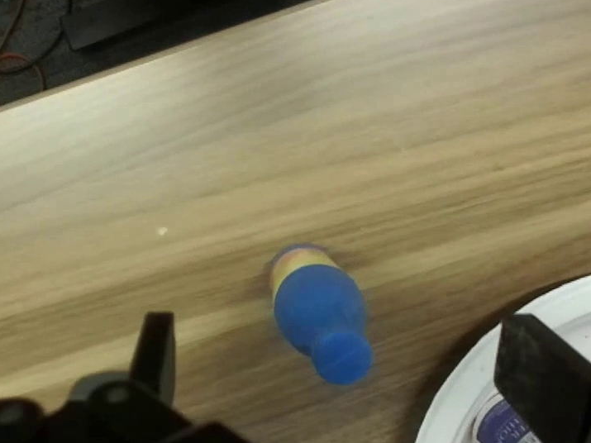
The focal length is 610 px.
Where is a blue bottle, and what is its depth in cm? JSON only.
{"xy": [318, 302], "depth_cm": 20.0}
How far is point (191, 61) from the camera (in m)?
0.267
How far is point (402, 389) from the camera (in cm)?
29.1
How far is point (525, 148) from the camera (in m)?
0.270
